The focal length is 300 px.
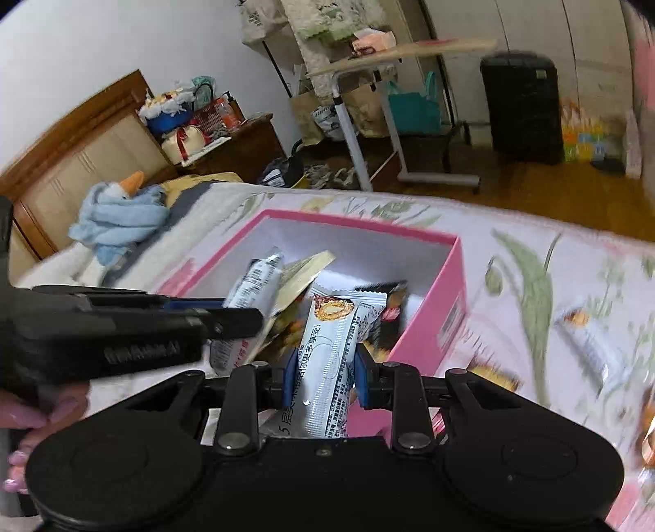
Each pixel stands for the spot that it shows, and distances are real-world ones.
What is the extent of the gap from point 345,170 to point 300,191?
87.2 cm

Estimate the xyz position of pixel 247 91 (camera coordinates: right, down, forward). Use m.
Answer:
(-0.432, -1.129, 1.483)

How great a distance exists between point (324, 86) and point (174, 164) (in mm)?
765

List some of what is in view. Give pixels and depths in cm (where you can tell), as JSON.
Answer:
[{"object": "dark packet", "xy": [393, 299]}, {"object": "blue cloth", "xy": [119, 221], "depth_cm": 82.3}, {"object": "box", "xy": [428, 334], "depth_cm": 23.3}]

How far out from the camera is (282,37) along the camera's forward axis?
4.476ft

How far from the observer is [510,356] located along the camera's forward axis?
0.845ft

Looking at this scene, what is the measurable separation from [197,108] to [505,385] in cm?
155.3

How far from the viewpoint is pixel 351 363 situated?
13.1 centimetres

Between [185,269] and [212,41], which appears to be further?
[212,41]

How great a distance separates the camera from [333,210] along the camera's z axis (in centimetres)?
57.1

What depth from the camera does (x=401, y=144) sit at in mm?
1324

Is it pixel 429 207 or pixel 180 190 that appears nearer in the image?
pixel 429 207

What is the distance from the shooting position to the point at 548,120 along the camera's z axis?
930 mm

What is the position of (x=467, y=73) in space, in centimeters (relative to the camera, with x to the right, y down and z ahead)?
(71.6, -104.2, 111.4)

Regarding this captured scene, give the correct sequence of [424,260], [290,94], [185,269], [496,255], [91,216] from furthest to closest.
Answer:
[290,94] > [91,216] > [185,269] > [496,255] > [424,260]

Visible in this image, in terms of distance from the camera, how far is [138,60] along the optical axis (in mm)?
980

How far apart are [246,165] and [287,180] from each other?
0.695 feet

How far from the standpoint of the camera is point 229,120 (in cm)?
118.6
